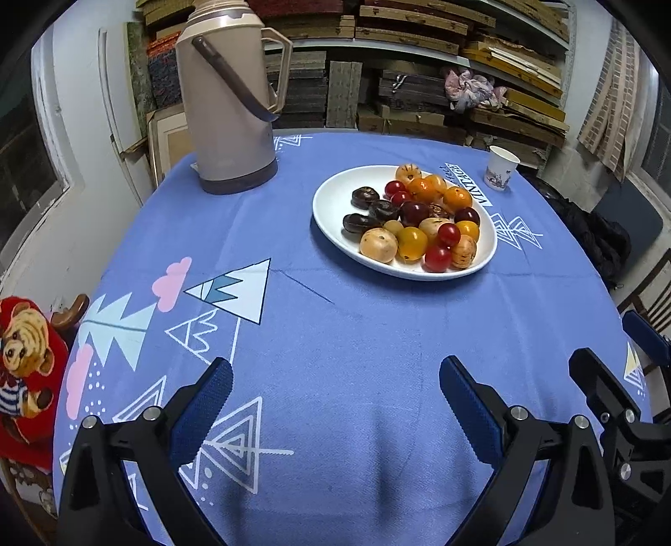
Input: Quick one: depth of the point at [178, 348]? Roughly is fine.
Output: 23 cm
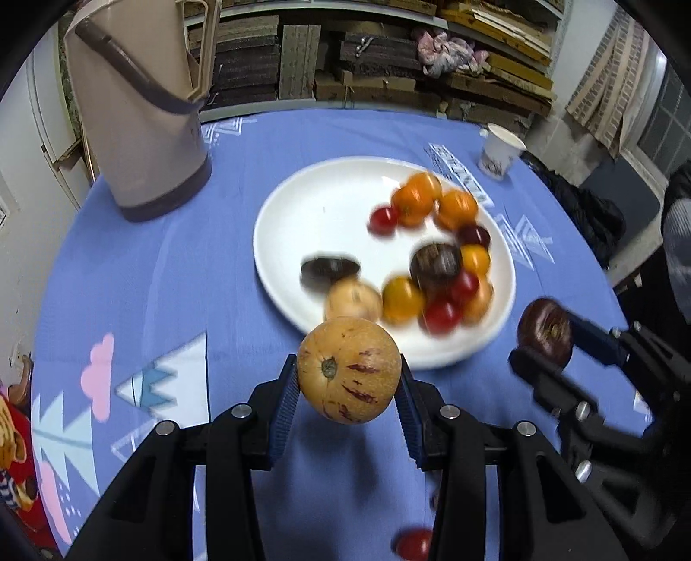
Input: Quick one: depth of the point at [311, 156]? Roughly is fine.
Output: 35 cm
